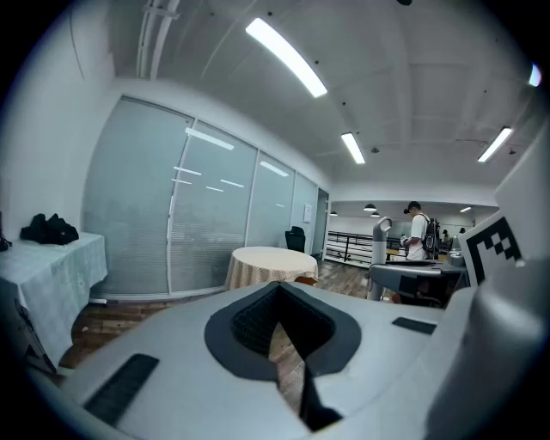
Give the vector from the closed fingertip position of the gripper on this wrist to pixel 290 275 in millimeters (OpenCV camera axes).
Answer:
(115, 430, 943)

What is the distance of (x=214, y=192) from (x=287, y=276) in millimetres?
1372

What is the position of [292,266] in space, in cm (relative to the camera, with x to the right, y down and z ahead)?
(15.0, 44.6, 115.7)

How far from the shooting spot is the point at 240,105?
1708mm

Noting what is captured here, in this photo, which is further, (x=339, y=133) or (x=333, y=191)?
(x=333, y=191)

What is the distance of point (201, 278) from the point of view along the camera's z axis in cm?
155.1

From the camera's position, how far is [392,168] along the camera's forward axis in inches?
115.18

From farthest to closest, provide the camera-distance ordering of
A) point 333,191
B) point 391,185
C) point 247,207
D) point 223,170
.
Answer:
point 333,191 > point 391,185 > point 247,207 > point 223,170

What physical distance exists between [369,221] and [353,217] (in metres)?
0.58

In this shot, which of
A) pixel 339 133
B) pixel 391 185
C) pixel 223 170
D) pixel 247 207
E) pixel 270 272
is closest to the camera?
pixel 270 272

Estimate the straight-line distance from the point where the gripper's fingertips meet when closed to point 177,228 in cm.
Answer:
169.9

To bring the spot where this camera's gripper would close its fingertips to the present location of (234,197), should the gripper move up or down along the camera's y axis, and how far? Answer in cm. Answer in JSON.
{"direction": "up", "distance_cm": 36.8}

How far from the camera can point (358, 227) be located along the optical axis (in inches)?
170.73

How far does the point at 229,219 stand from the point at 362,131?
3510 millimetres

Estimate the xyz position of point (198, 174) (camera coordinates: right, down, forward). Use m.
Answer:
(-0.984, -0.563, 1.450)

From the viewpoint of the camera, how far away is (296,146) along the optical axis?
279.6 cm

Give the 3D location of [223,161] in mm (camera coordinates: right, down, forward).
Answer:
(-745, -794, 1664)

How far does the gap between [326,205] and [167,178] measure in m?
4.22

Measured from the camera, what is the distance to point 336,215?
480.2 centimetres

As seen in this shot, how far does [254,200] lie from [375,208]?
4.33 meters

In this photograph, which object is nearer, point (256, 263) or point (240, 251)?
point (256, 263)

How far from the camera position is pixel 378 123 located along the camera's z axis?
2.05 m

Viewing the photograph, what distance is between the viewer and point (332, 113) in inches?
85.25

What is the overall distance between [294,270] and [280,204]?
1.64 m

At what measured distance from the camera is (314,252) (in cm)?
384.6

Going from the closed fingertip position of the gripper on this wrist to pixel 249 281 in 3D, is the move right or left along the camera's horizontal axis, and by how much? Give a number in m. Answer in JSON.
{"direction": "left", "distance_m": 0.245}
